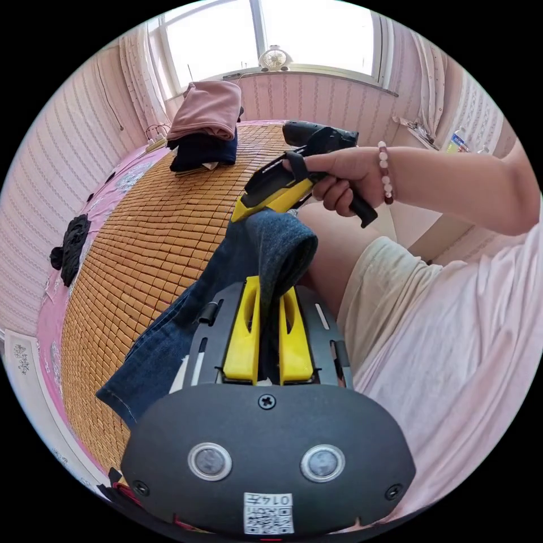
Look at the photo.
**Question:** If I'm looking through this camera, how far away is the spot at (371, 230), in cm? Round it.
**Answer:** Roughly 31 cm

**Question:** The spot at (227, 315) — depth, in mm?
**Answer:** Roughly 85 mm

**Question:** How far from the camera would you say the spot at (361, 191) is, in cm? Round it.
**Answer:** Roughly 17 cm

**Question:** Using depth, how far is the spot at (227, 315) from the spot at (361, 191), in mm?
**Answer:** Roughly 206 mm

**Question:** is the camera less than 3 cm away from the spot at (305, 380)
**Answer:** No

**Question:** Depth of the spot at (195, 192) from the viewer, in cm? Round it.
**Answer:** Roughly 54 cm

